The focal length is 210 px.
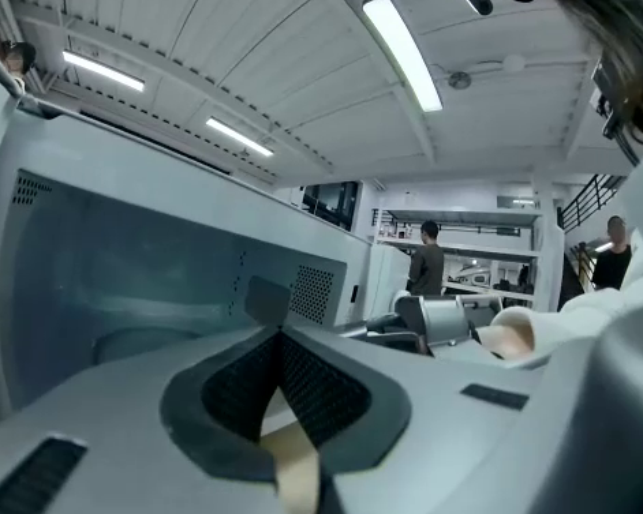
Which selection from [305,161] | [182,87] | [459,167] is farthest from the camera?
[305,161]

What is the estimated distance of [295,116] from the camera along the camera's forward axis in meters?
2.401

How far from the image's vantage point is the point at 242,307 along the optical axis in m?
0.384

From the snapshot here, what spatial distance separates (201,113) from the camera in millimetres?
2326

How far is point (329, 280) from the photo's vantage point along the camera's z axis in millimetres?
266

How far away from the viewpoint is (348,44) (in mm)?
1251

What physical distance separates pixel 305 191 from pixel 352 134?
7.038ft

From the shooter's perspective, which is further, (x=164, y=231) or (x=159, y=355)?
(x=164, y=231)

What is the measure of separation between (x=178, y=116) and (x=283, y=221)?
385.3 centimetres

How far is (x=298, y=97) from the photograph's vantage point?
202.2cm

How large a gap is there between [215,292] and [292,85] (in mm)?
2457

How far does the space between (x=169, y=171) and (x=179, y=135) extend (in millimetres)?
4209

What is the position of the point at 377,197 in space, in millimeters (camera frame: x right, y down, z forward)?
(1295, -1330, 4582)

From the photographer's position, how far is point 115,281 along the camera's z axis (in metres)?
0.234

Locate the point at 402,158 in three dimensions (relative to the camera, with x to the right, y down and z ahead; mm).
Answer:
(1348, -1533, 3085)

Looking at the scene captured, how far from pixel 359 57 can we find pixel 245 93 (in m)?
1.465

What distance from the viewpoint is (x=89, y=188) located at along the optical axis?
0.059m

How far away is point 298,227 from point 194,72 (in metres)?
2.858

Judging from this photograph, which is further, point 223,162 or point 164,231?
point 223,162

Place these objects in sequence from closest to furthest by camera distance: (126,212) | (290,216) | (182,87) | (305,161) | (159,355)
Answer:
(159,355), (290,216), (126,212), (182,87), (305,161)

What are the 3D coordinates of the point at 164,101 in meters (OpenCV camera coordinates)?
(-2.238, -2.290, 1.944)

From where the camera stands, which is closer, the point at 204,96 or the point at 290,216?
the point at 290,216

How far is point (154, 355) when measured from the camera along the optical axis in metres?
0.062
